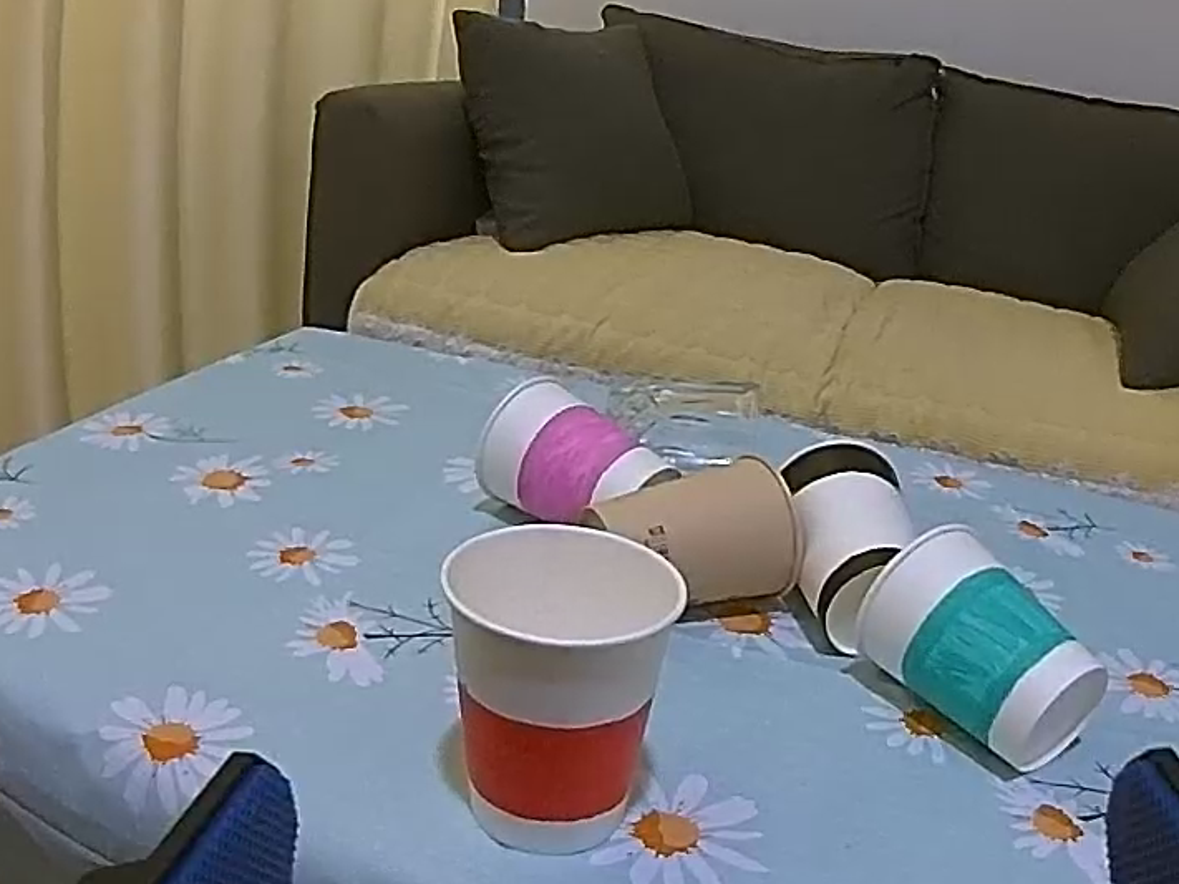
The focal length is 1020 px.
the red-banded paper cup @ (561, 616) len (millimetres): 107
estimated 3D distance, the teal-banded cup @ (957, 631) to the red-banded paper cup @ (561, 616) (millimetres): 172
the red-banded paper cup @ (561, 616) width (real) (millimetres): 58
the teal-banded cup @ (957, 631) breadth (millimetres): 61
